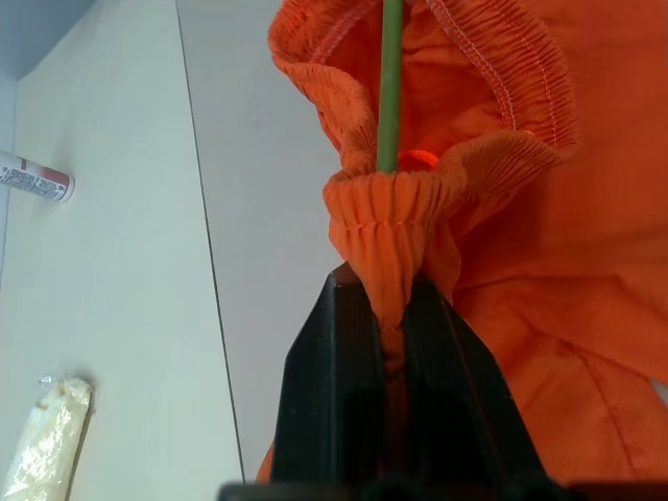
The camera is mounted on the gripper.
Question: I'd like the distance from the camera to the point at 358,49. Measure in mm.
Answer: ~128 mm

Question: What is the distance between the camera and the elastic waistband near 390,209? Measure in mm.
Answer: ~66 mm

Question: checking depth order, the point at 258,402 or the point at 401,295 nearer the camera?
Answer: the point at 401,295

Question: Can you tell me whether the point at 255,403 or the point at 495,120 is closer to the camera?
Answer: the point at 495,120

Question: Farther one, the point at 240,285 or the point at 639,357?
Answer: the point at 240,285

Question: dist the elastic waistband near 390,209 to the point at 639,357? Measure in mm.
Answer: ~153 mm

